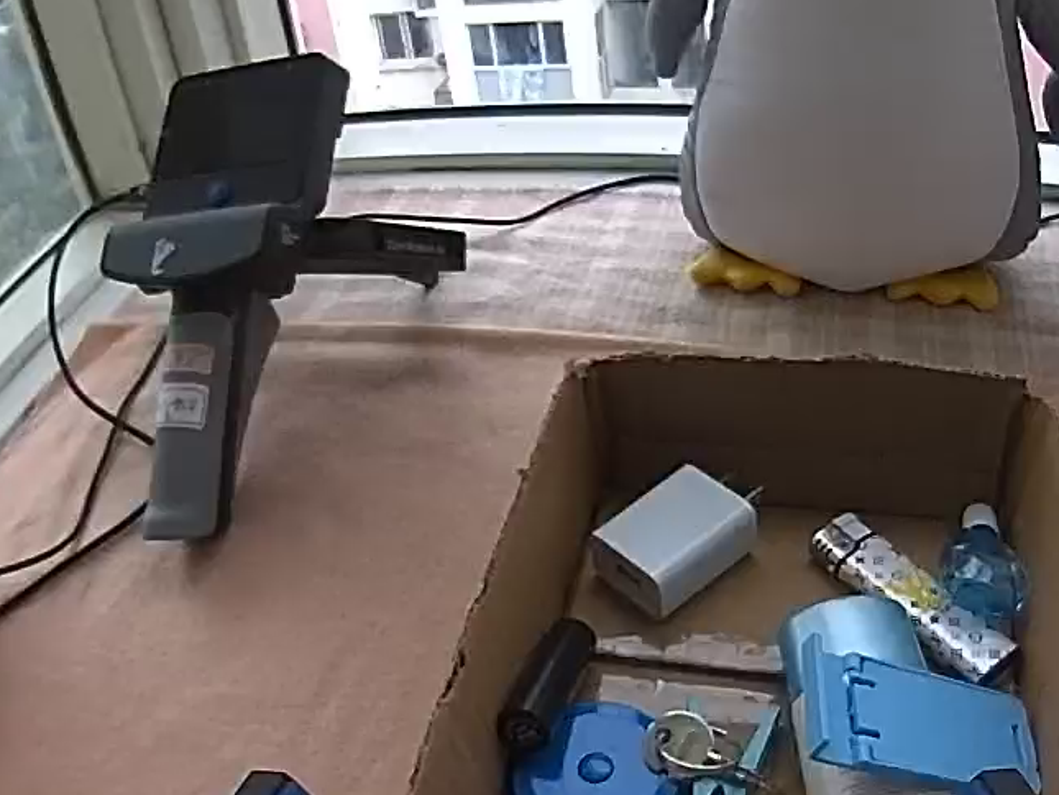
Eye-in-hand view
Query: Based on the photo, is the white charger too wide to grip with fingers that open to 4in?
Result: No
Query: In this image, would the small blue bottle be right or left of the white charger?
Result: right
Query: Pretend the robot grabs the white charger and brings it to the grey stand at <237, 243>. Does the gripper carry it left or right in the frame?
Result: left
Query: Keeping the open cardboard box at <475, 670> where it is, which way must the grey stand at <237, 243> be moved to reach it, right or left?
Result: right
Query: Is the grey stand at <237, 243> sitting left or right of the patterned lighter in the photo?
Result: left
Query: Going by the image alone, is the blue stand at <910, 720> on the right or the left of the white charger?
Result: right
